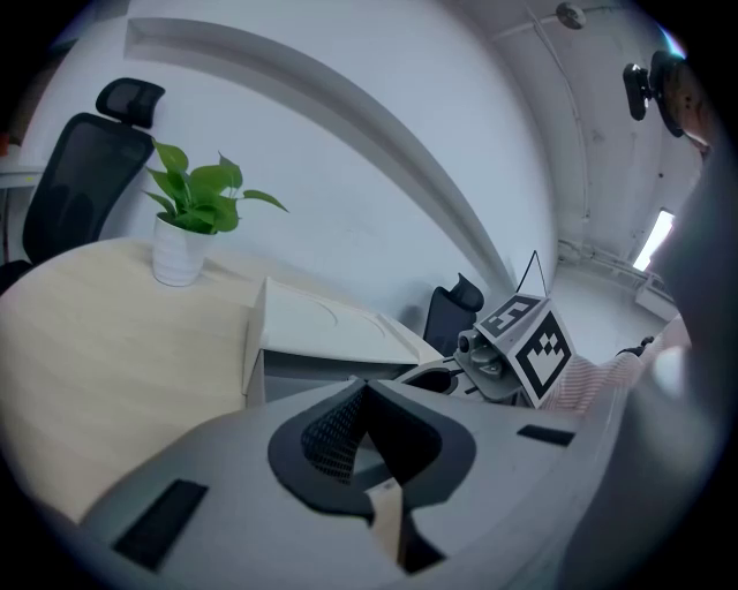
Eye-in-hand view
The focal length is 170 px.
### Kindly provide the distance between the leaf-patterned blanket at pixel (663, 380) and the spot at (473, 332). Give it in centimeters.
There isn't a leaf-patterned blanket in this view.

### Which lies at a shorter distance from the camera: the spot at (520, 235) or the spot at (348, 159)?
Looks like the spot at (348, 159).

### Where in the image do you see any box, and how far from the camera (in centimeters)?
(310, 345), 17.4 cm

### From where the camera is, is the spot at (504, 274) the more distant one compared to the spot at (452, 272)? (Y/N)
Y

